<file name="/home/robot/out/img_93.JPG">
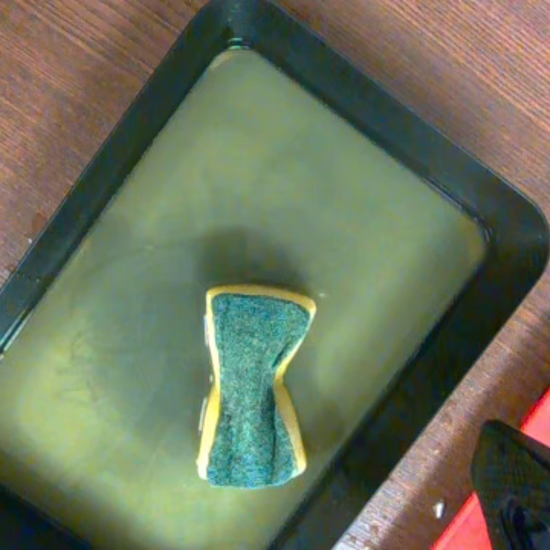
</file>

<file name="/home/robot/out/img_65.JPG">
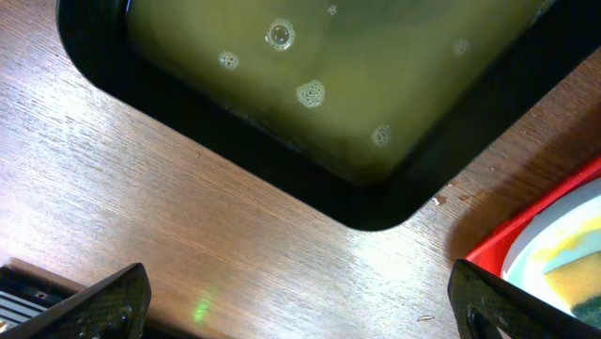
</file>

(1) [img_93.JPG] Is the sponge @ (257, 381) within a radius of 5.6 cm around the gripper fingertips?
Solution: no
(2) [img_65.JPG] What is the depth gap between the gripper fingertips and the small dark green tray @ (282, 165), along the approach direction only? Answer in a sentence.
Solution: That'd be 8.8 cm.
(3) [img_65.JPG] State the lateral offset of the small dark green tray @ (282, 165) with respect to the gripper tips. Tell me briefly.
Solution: Around 1.1 cm to the left.
